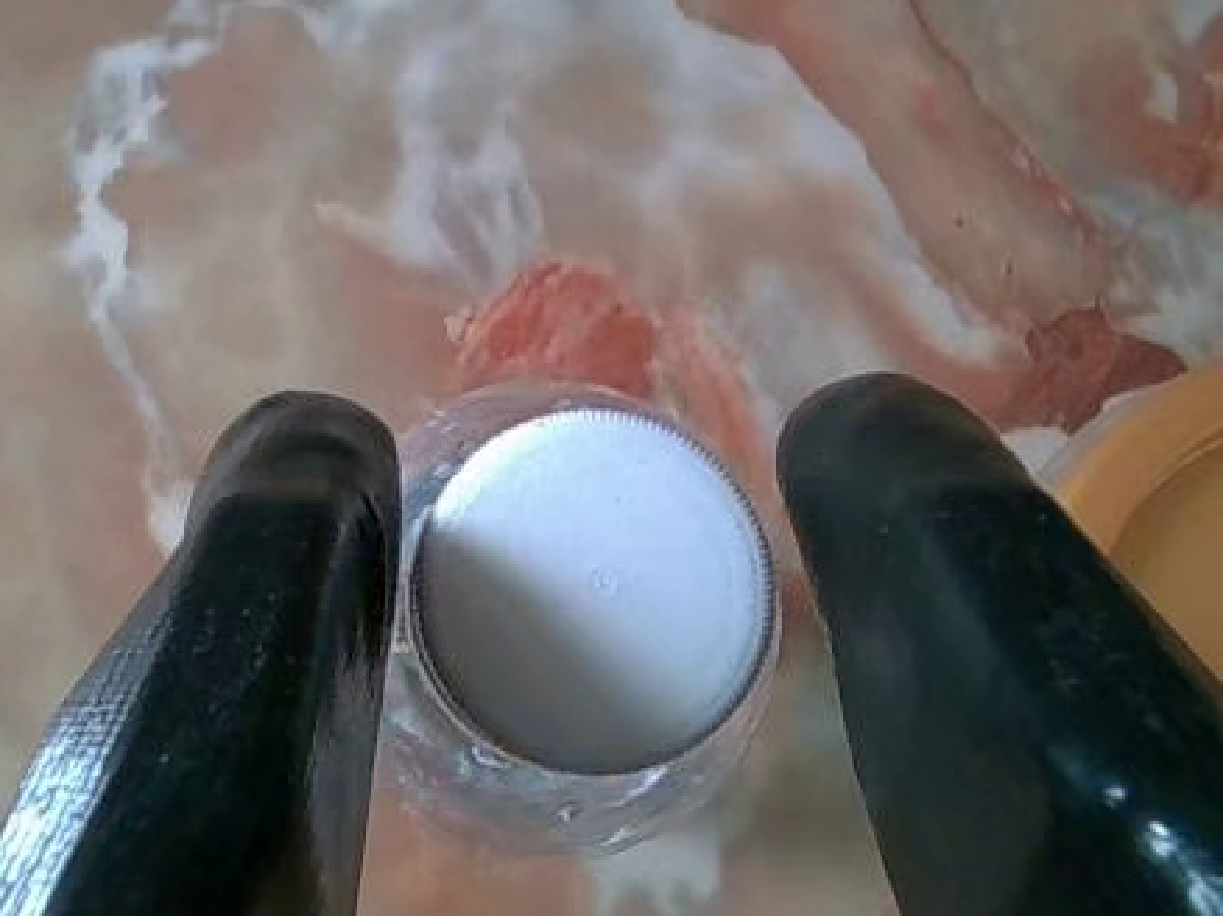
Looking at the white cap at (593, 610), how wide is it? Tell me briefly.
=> I'd estimate 1.2 in.
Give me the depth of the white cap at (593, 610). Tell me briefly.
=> The camera is 3.7 in from the white cap at (593, 610).
